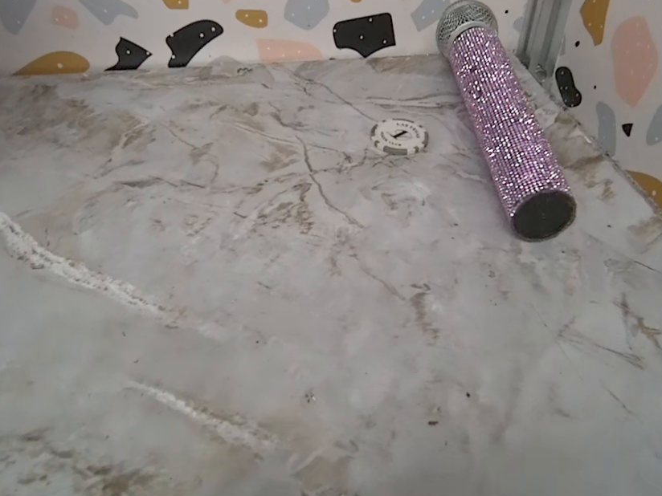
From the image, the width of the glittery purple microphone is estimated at 4 centimetres.
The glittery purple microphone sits 30 centimetres from the camera.
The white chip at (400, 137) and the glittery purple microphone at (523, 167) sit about 10 centimetres from each other.
